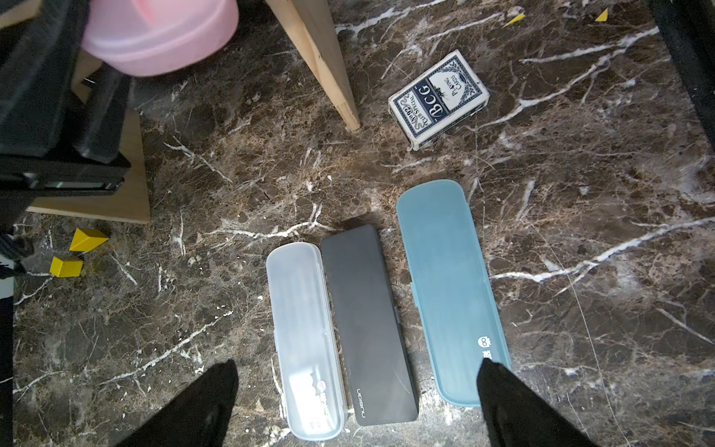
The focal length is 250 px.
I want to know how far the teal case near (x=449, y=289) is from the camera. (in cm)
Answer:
26.4 centimetres
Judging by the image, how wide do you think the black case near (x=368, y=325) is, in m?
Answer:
0.072 metres
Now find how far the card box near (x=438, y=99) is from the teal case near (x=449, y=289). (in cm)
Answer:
19.7 centimetres
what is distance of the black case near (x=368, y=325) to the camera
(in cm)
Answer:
27.9 centimetres
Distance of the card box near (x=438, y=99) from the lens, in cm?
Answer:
28.1 centimetres
